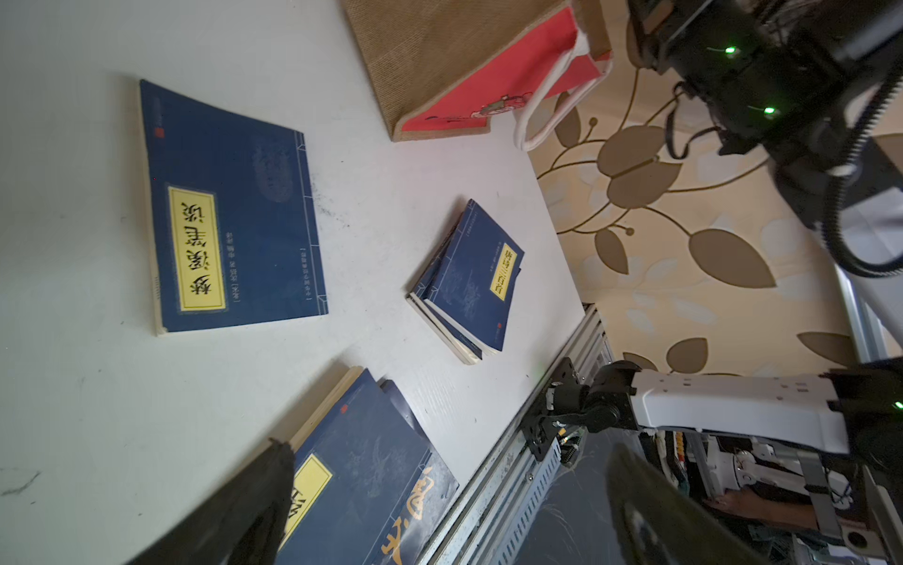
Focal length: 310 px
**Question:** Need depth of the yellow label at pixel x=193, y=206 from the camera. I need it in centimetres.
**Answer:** 25.2 cm

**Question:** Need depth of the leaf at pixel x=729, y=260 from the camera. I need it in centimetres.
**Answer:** 59.1 cm

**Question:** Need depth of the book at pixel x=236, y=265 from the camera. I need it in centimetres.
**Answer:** 26.8 cm

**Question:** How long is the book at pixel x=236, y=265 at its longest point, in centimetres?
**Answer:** 18.2 cm

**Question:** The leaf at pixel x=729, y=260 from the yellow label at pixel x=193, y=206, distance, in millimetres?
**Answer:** 806 mm

